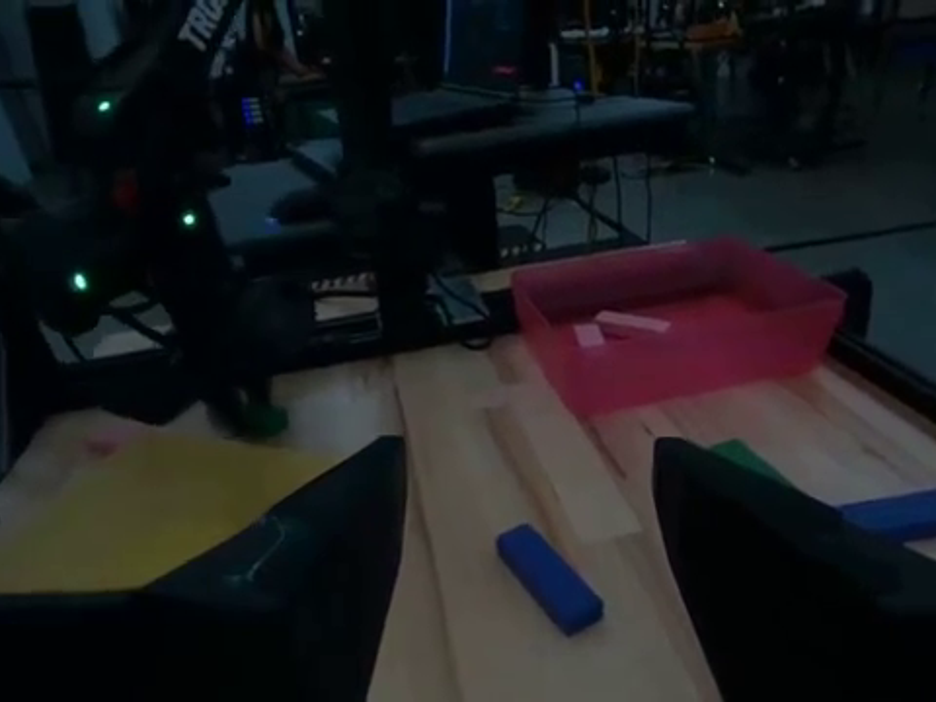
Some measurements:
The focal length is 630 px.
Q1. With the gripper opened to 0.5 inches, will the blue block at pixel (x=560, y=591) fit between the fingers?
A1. no

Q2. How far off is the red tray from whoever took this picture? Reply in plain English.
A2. Somewhere near 26.5 inches.

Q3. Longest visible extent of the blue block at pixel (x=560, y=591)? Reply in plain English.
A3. I'd say 2.9 inches.

